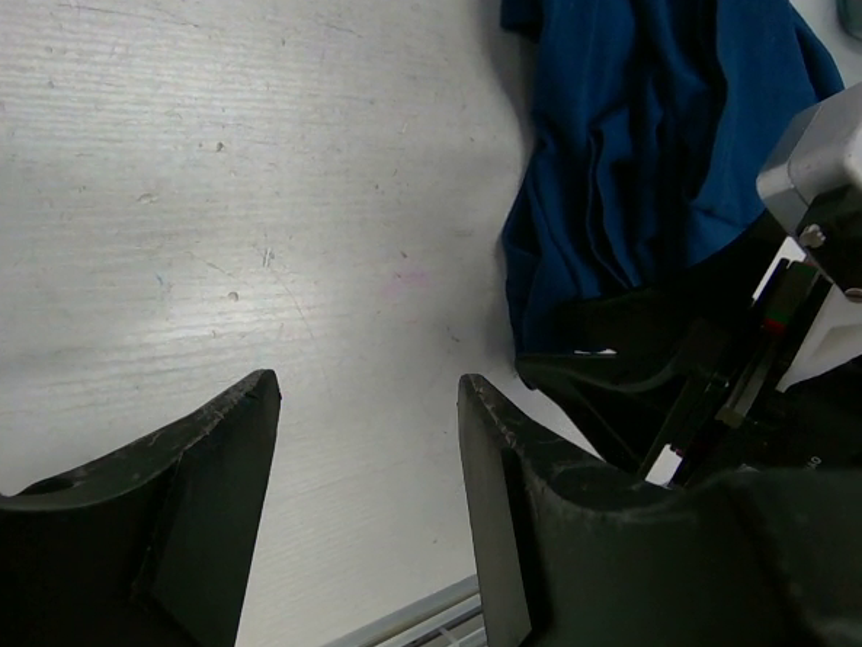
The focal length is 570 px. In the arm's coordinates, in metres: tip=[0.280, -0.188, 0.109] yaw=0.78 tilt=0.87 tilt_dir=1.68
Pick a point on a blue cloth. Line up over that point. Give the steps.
Blue cloth: pixel (676, 71)
Going straight down, the gripper lands at: (233, 318)
Error right in the image ≈ 0.200 m
Error up in the image ≈ 0.102 m
Image right, in the arm's axes = (cos(yaw), sin(yaw)) = (cos(0.78), sin(0.78)) = (0.711, 0.703)
Image up, in the arm's axes = (-sin(yaw), cos(yaw)) = (-0.703, 0.711)
Move = error right * image right + error up * image up = 0.200 * (0.711, 0.703) + 0.102 * (-0.703, 0.711) = (0.070, 0.213) m
New position = tip + move = (0.280, -0.188) + (0.070, 0.213) = (0.350, 0.025) m
Distance to move = sqrt(0.070^2 + 0.213^2) = 0.224 m
Lined up before the move (within 0.02 m)? 0.224 >= 0.02, so no
